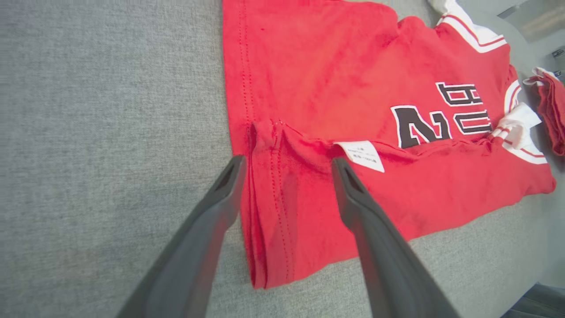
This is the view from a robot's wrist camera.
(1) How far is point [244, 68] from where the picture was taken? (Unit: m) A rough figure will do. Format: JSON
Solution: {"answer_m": 0.14}
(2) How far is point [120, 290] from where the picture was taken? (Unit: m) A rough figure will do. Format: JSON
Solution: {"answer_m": 0.10}
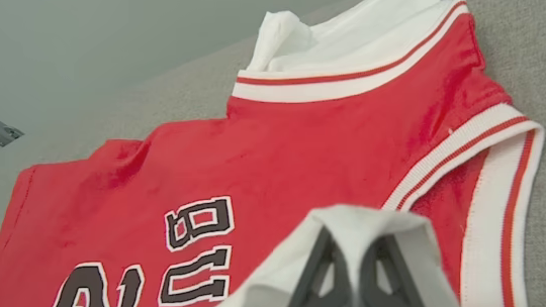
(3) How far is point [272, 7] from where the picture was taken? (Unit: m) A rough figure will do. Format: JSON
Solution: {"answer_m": 0.73}
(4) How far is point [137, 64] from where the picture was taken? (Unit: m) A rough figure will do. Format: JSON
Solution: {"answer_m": 0.90}
